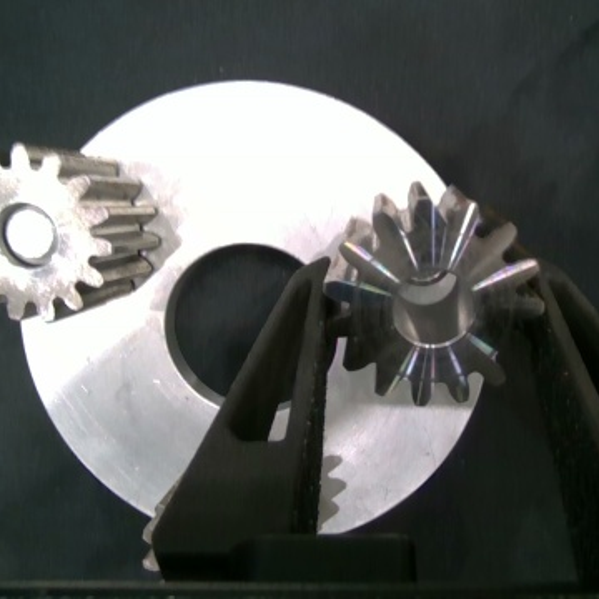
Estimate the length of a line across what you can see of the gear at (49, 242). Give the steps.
Actual size ~ 4.0 cm
Edge pixels: (45, 320), (54, 150)
Apparent size = sqrt((54 - 45)**2 + (320 - 150)**2) = 170 px
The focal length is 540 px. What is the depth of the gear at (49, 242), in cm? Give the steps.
Depth = focal length * actual size / apparent size = 540 * 4.0 / 170 = 12.7 cm
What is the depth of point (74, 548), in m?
0.180
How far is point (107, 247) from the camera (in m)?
0.129
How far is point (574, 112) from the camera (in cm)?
14.8
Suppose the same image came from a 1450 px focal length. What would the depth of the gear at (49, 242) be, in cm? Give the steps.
Depth = focal length * actual size / apparent size = 1450 * 4.0 / 170 = 34.1 cm
